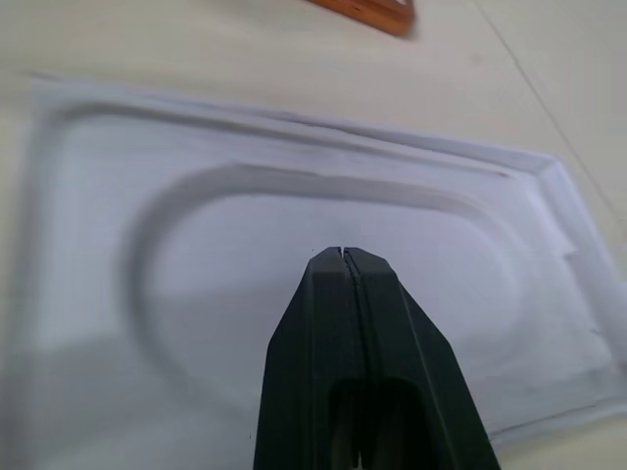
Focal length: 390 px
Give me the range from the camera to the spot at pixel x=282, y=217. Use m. 0.114 m from the camera.
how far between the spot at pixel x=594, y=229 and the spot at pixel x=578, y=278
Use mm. Around 28 mm.
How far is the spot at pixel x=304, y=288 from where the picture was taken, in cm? Close to 7.3 cm.
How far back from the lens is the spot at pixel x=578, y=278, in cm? I'd estimate 16.1 cm.
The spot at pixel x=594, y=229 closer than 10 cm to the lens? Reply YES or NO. NO
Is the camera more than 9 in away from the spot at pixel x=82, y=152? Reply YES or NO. NO
